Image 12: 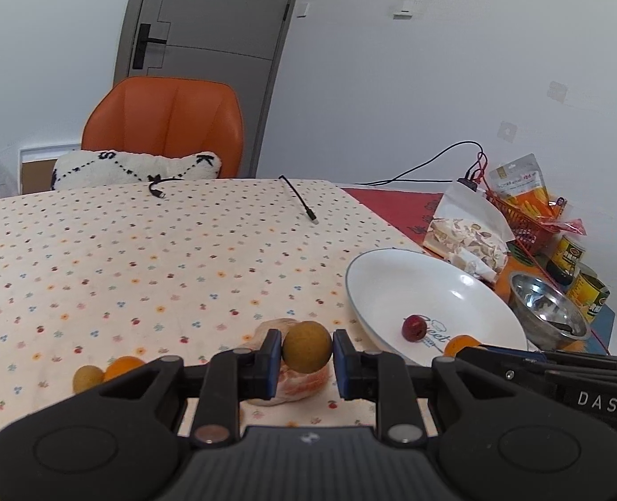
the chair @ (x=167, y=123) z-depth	85.0 cm
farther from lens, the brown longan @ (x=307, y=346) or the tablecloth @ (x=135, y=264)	the tablecloth
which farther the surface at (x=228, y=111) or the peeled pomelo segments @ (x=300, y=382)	the surface at (x=228, y=111)
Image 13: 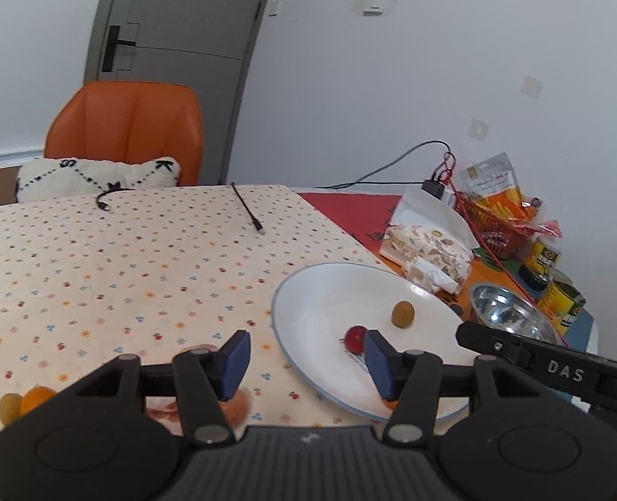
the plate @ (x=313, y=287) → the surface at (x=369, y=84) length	97.2 cm
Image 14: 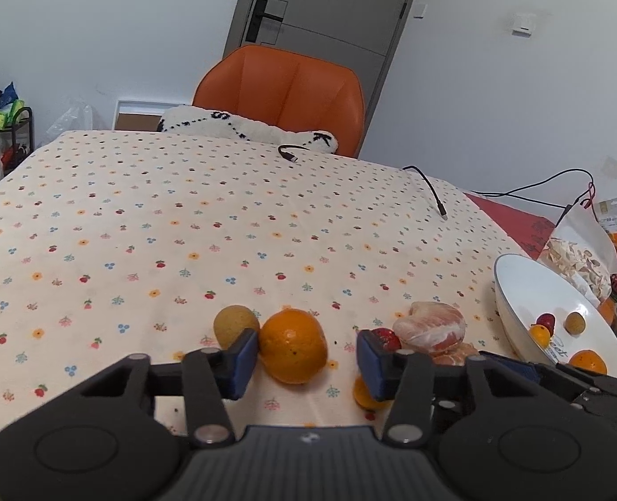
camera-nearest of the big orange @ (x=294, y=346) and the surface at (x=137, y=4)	the big orange @ (x=294, y=346)
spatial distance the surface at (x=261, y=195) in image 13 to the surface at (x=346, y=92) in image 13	76.4 cm
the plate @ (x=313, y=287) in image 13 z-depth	33.5 cm
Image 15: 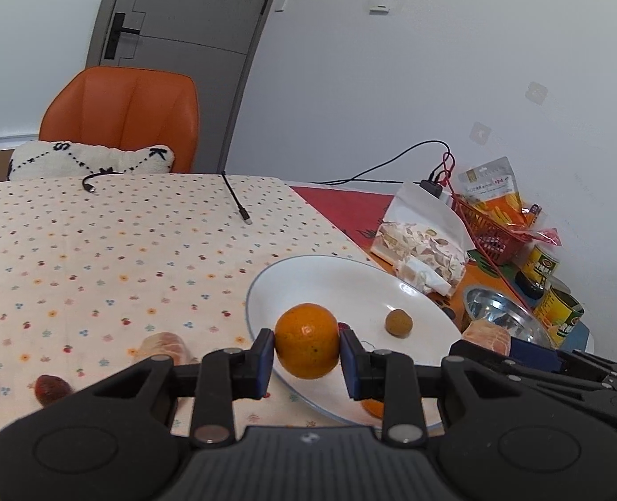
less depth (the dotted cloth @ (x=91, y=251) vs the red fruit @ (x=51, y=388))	the red fruit
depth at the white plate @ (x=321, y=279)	33.2 cm
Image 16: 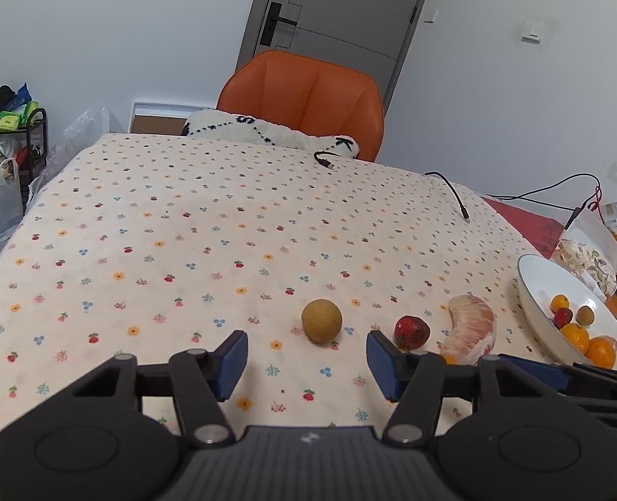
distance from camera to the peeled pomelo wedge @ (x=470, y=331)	23.4 cm
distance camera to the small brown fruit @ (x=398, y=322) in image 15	30.8 cm
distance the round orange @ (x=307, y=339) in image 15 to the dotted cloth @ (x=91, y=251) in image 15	27.1 cm
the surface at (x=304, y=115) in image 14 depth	88.5 cm
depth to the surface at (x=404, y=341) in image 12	29.8 cm
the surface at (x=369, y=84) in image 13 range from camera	104.9 cm
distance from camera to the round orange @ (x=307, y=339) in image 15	14.4 cm
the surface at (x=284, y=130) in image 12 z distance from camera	168.8 cm
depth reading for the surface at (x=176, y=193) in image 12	48.4 cm
